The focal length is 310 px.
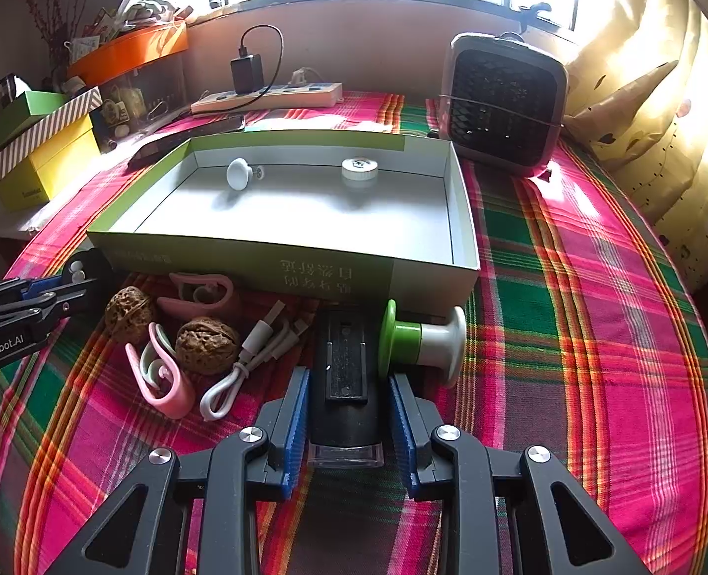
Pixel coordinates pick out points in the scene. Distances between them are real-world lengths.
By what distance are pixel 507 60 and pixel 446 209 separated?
15.4 cm

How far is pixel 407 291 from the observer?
13.6 centimetres

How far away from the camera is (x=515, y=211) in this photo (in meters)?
0.22

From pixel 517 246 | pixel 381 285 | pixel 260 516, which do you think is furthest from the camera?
pixel 517 246

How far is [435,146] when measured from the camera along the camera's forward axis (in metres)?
0.22

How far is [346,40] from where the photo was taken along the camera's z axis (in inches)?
17.00

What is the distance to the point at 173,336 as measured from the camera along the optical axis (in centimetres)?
13.8

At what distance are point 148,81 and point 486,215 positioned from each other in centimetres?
65.1

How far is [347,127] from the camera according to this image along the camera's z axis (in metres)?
0.32

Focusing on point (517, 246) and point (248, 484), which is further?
point (517, 246)

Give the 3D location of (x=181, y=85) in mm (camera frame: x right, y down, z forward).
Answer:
(-379, -460, 491)

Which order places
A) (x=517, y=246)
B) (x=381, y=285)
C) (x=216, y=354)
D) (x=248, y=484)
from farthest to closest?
(x=517, y=246) → (x=381, y=285) → (x=216, y=354) → (x=248, y=484)

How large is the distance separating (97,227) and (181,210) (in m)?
0.07

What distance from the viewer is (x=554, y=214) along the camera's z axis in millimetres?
219

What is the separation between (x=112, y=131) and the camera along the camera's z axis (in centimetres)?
41.9

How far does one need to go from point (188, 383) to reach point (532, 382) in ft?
0.52

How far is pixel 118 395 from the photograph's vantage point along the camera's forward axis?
0.12 metres

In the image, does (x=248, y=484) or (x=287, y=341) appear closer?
(x=248, y=484)

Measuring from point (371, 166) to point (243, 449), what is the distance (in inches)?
7.75

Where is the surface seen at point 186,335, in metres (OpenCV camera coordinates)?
(-0.071, 0.020, 0.116)

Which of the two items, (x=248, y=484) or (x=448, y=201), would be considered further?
(x=448, y=201)

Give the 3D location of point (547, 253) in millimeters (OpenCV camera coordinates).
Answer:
(138, -26, 185)

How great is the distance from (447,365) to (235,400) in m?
0.09
